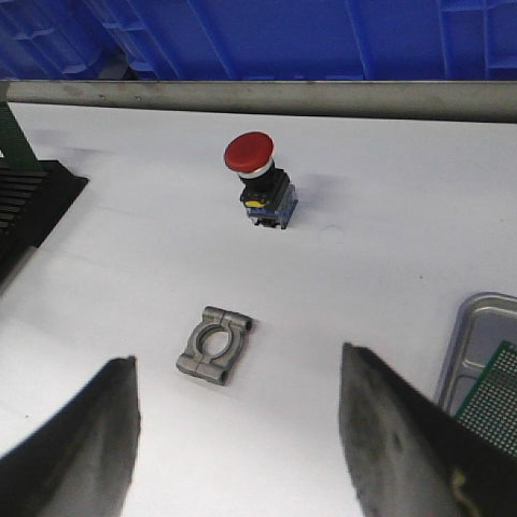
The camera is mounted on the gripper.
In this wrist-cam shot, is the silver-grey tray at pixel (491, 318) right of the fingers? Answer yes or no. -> Yes.
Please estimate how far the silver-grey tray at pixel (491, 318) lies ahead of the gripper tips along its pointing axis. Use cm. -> Around 19.5 centimetres to go.
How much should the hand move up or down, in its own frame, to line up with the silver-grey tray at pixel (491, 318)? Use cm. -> The gripper should go 8.6 centimetres down.
